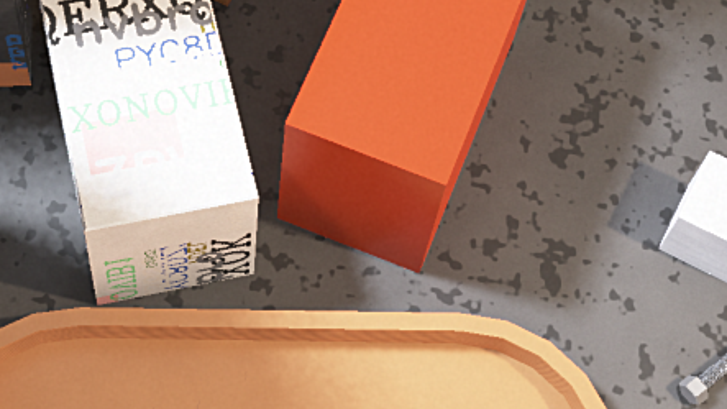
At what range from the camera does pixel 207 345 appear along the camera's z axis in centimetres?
61.5

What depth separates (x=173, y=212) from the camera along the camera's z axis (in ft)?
1.840

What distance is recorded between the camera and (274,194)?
64.6cm

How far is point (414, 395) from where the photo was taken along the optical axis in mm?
614

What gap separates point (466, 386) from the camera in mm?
618

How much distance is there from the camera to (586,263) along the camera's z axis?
0.645 meters

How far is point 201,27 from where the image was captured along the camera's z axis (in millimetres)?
591
